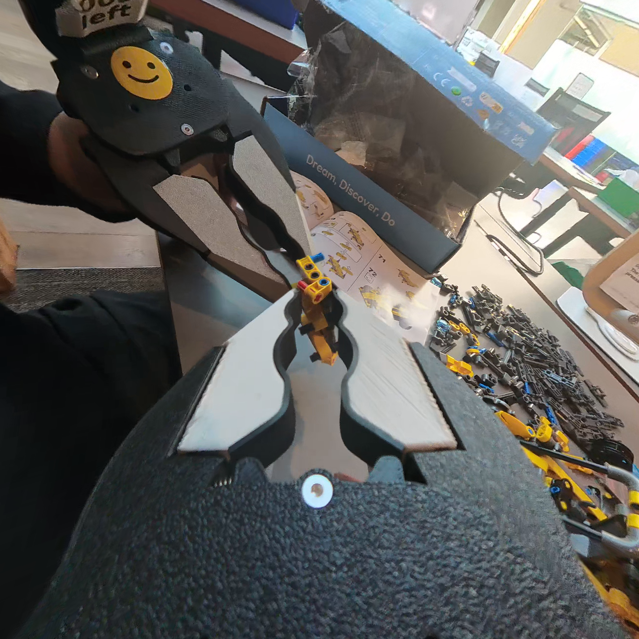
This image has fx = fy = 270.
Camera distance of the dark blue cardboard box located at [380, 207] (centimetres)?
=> about 35.5 centimetres
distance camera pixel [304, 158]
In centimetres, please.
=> about 36.8 centimetres
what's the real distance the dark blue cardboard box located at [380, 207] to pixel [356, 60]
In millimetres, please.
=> about 165 millimetres
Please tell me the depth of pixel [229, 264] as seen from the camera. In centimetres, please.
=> about 14.7 centimetres
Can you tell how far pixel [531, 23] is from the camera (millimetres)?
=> about 4511 millimetres
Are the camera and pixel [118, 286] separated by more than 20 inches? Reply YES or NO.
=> YES
